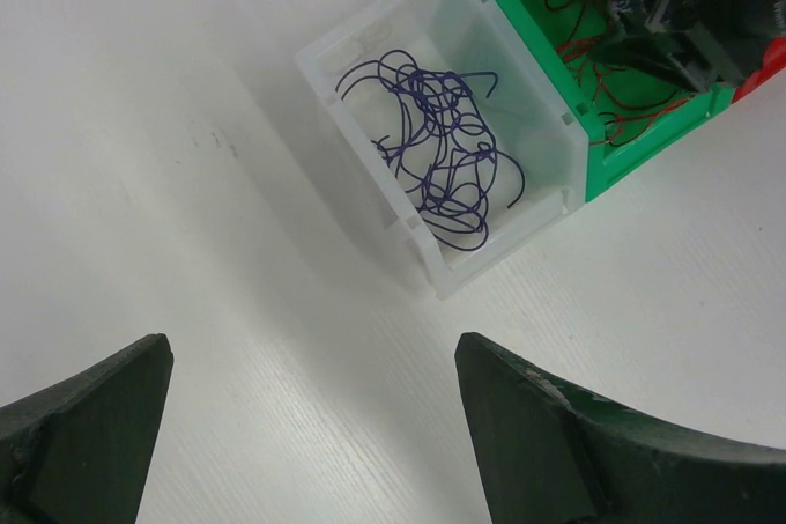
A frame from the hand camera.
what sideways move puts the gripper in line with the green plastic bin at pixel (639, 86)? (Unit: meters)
It's 0.242 metres right.
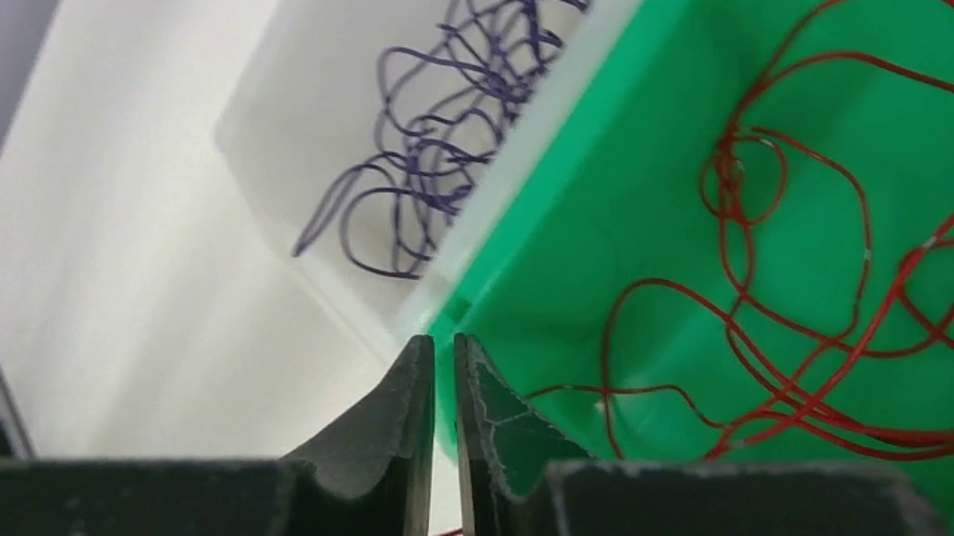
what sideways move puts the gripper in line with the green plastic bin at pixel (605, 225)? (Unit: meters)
It's 0.043 metres right.
